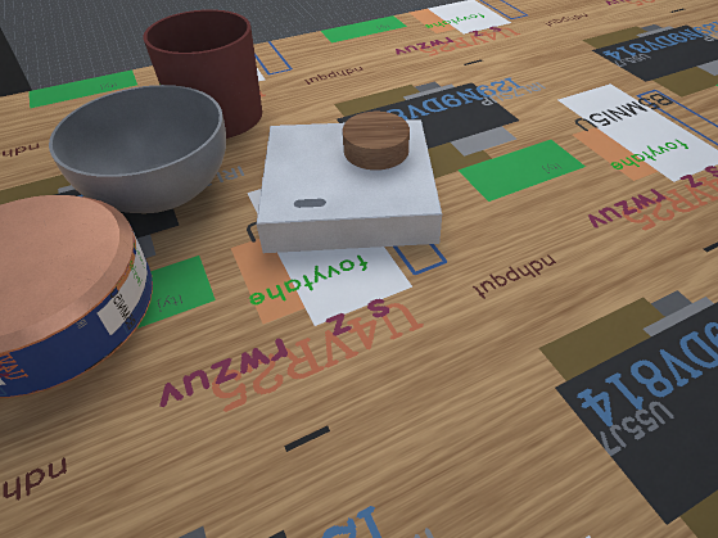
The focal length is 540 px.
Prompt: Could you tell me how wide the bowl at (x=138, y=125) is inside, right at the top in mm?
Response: 78 mm

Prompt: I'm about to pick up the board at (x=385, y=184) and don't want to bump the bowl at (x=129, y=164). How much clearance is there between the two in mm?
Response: 21 mm

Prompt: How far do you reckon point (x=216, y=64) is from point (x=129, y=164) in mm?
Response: 74 mm

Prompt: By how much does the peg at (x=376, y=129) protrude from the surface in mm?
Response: 13 mm

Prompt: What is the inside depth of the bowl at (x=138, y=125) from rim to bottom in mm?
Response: 38 mm

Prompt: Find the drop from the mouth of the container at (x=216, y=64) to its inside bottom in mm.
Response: 53 mm

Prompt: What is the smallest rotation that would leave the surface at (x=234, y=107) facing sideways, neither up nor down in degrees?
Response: 3 degrees

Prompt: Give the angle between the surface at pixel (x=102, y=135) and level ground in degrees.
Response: 71 degrees

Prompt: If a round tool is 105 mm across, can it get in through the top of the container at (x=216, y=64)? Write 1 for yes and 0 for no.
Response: 0

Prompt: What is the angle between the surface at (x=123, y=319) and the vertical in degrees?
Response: 0 degrees

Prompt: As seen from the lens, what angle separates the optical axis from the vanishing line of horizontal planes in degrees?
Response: 48 degrees

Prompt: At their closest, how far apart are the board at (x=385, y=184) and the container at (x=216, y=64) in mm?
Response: 31 mm

